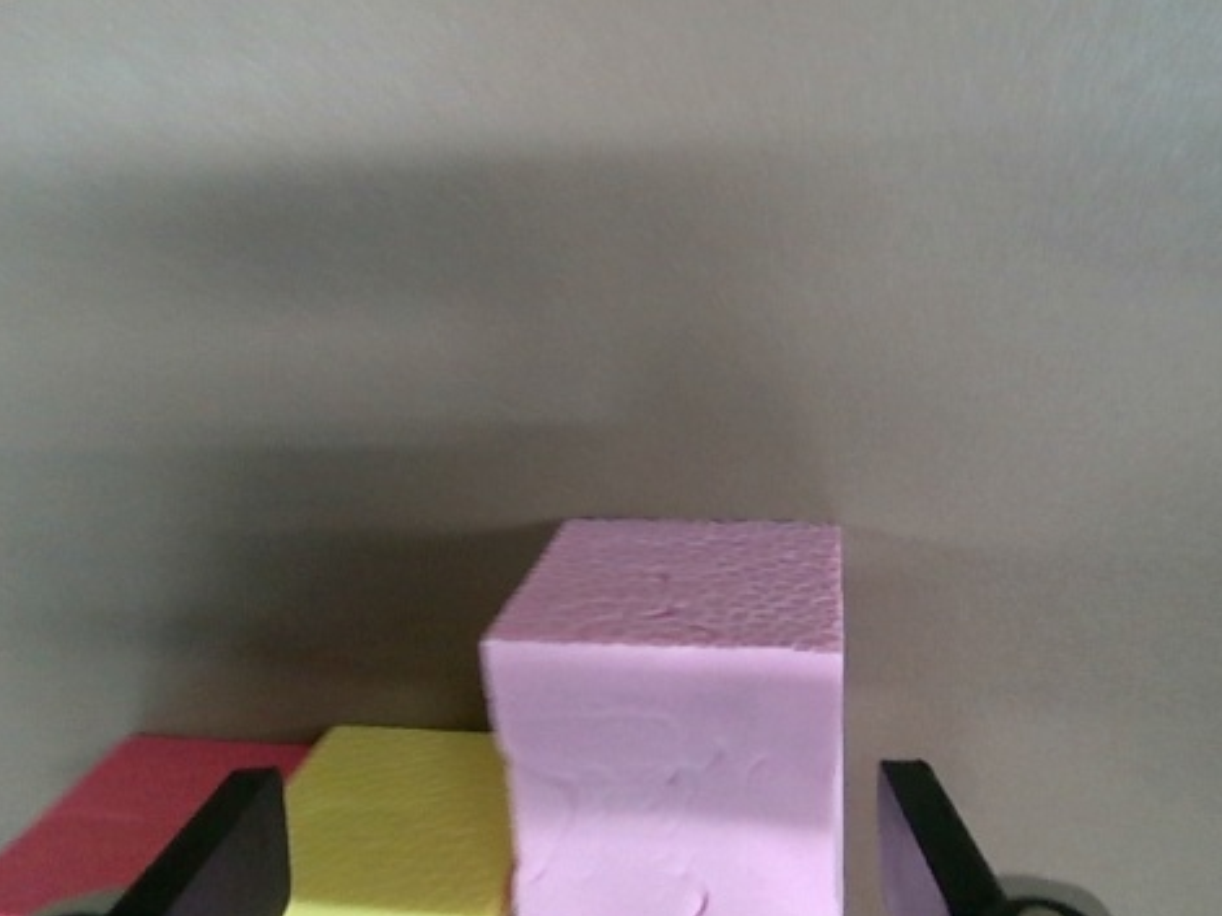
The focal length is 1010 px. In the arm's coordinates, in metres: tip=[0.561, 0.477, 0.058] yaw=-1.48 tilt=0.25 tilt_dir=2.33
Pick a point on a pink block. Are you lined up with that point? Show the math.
Pink block: pixel (670, 738)
Going straight down, the gripper lands at: (583, 782)
Gap right in the image ≈ 0.014 m
Gap up in the image ≈ 0.012 m
Image right, in the arm's axes = (cos(yaw), sin(yaw)) = (cos(-1.48), sin(-1.48)) = (0.091, -0.996)
Image up, in the arm's axes = (-sin(yaw), cos(yaw)) = (0.996, 0.091)
Move = gap right × image right + gap up × image up = 0.014 × (0.091, -0.996) + 0.012 × (0.996, 0.091) = (0.013, -0.013) m
New position = tip + move = (0.561, 0.477) + (0.013, -0.013) = (0.574, 0.464) m
Distance to move = √(0.013² + (-0.013)²) = 0.018 m
Lined up (within 0.02 m)? 0.018 < 0.02, so yes
